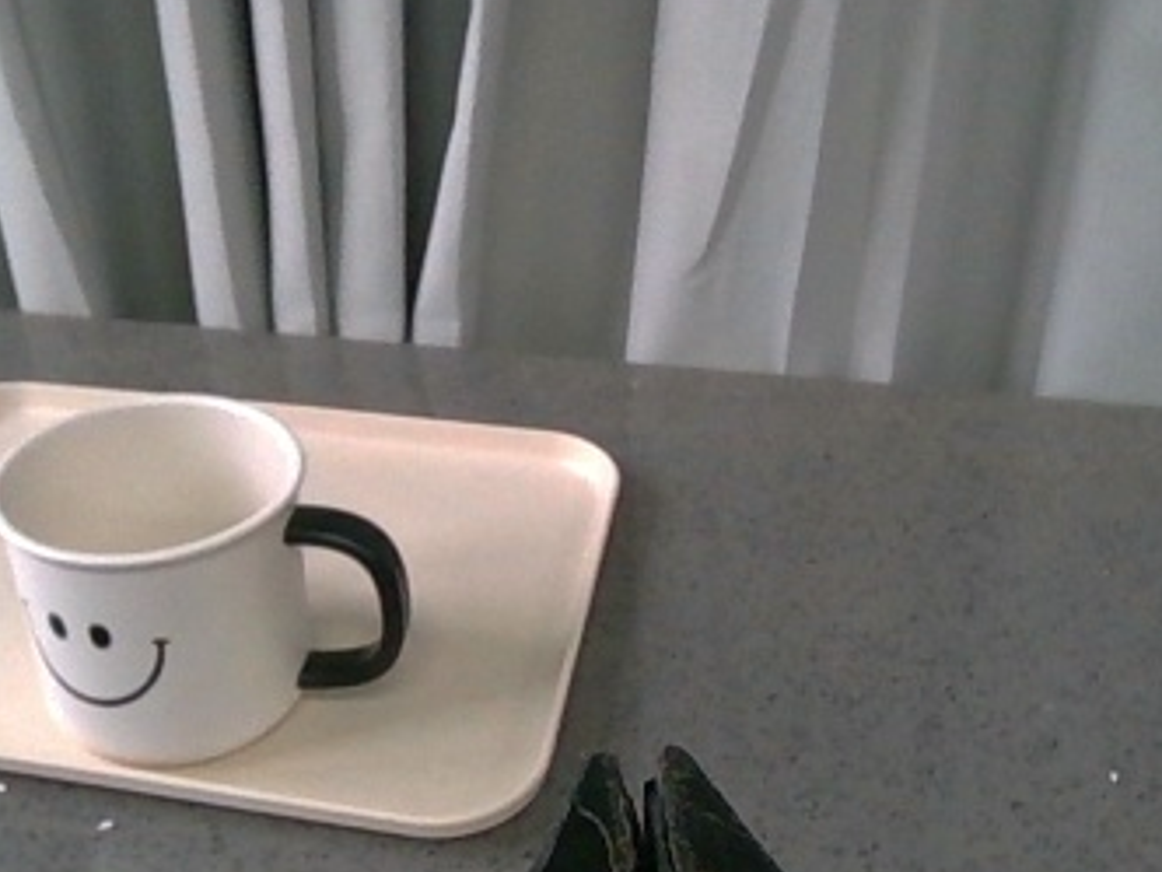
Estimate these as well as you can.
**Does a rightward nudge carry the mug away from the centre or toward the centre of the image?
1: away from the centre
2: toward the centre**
2

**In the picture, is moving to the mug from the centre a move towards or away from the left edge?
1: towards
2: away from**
1

